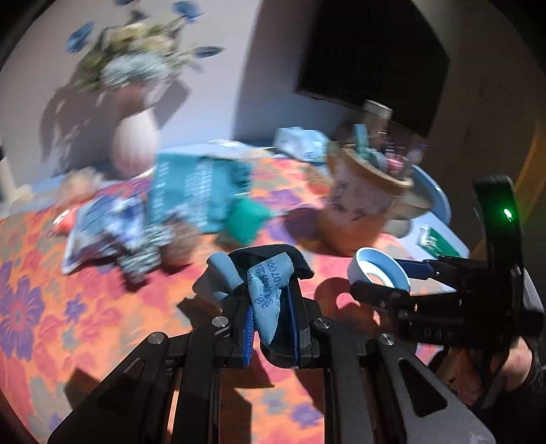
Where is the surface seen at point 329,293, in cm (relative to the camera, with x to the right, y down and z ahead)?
(6.3, 7.1, 21.6)

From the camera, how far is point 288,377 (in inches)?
5.64

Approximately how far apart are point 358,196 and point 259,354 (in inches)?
7.46

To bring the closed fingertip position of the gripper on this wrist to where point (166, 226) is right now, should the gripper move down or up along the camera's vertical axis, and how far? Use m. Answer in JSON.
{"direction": "up", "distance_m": 0.037}

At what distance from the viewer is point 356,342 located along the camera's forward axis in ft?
0.23

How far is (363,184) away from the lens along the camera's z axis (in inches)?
8.24

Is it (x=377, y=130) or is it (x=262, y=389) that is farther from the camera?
(x=377, y=130)

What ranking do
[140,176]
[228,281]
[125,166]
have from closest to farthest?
1. [228,281]
2. [125,166]
3. [140,176]

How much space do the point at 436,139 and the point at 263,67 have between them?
5.446 ft

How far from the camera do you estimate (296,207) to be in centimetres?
32.2

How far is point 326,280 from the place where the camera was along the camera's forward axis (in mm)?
229

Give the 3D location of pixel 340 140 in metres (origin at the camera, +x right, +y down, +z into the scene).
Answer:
(0.241, -0.304, 0.661)

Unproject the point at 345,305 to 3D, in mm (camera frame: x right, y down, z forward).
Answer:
(80, 84, 206)

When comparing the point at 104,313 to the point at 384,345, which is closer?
the point at 384,345

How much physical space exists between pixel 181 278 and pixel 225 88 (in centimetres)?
43.0

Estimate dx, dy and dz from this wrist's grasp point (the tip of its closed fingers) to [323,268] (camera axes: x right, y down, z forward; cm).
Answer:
(6.2, 1.3, 11.1)

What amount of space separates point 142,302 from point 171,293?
3.2 cm

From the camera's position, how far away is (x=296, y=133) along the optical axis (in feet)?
1.41

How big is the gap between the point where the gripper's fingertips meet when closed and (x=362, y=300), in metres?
0.09

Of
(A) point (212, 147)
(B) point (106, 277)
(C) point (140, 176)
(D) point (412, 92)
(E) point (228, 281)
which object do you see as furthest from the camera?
(D) point (412, 92)

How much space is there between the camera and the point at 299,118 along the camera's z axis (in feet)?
1.86

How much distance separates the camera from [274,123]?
1.772 ft

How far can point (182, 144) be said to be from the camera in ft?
1.46

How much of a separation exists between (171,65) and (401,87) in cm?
73.0

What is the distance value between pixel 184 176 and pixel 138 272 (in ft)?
0.41

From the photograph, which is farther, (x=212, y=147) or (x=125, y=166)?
(x=212, y=147)

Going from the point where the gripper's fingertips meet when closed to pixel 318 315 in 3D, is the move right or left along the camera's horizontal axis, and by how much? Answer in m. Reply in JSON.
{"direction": "right", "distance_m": 0.021}
